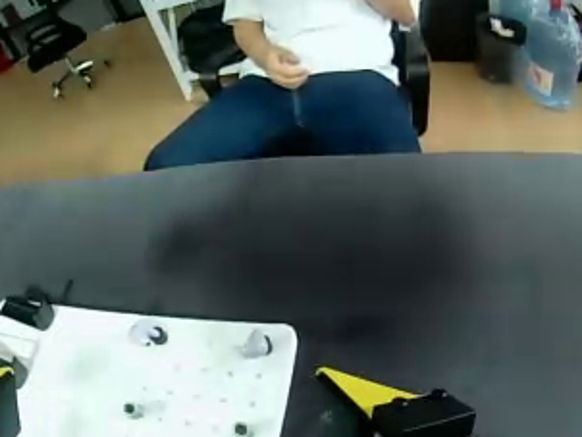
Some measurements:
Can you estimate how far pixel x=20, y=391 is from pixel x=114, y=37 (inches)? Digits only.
146.0
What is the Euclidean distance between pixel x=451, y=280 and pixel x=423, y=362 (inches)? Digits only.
2.7
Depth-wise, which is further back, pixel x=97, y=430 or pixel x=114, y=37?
pixel x=114, y=37
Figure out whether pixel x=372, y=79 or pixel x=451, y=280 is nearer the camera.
pixel x=451, y=280
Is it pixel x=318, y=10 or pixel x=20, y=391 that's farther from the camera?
pixel x=318, y=10
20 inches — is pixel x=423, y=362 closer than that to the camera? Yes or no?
Yes
